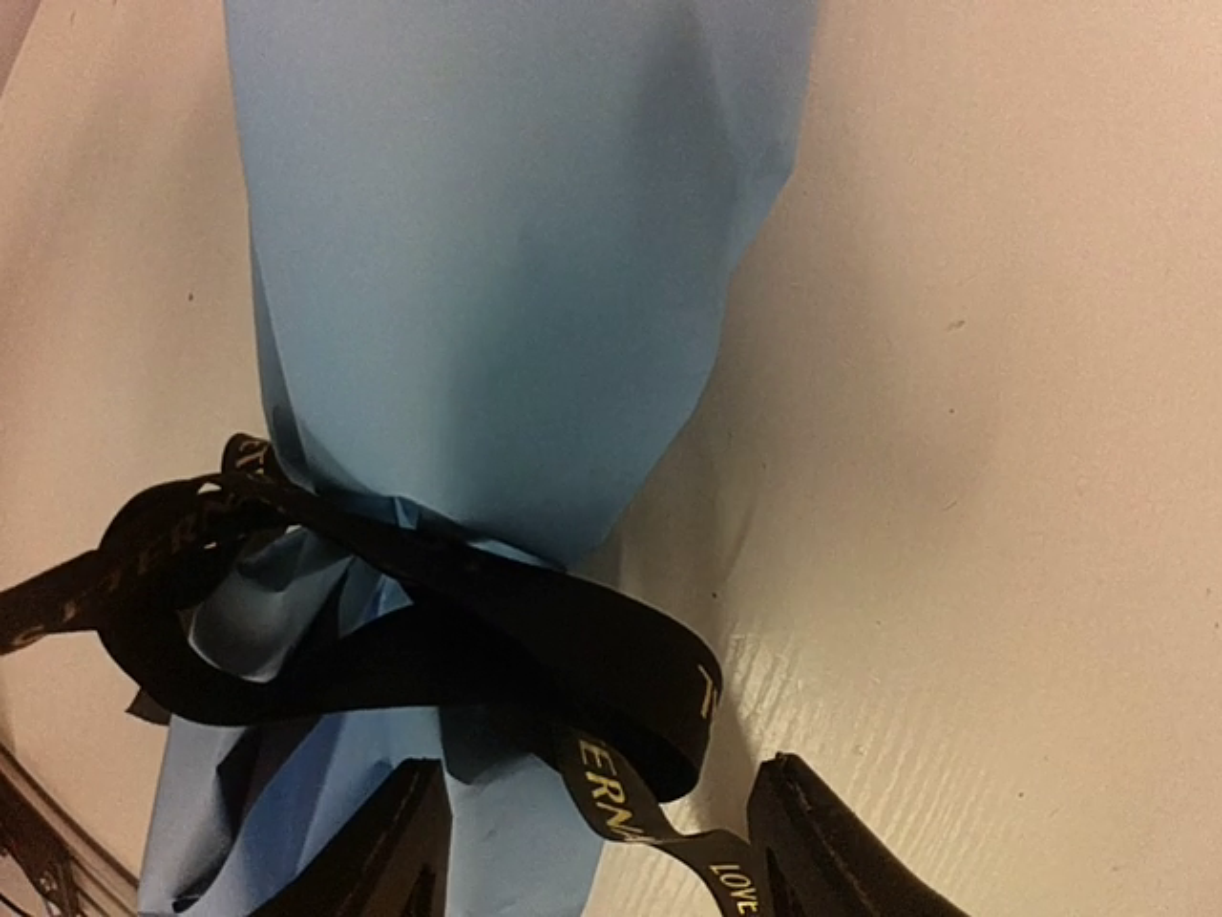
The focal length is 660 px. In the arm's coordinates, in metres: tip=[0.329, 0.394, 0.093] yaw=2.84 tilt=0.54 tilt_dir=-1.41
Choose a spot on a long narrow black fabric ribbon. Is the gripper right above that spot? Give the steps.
Long narrow black fabric ribbon: pixel (587, 663)
Going straight down, the gripper lands at: (636, 743)
Gap right in the picture ≈ -0.008 m
Gap up in the picture ≈ 0.016 m
Picture right, in the arm's axes = (cos(yaw), sin(yaw)) = (cos(2.84), sin(2.84)) = (-0.955, 0.297)
Picture up, in the arm's axes = (-sin(yaw), cos(yaw)) = (-0.297, -0.955)
Move = gap right × picture right + gap up × picture up = -0.008 × (-0.955, 0.297) + 0.016 × (-0.297, -0.955) = (0.003, -0.018) m
New position = tip + move = (0.329, 0.394) + (0.003, -0.018) = (0.332, 0.376) m
Length of the move = √(0.003² + (-0.018)²) = 0.018 m
Lined up (within 0.02 m)? 0.018 < 0.02, so yes
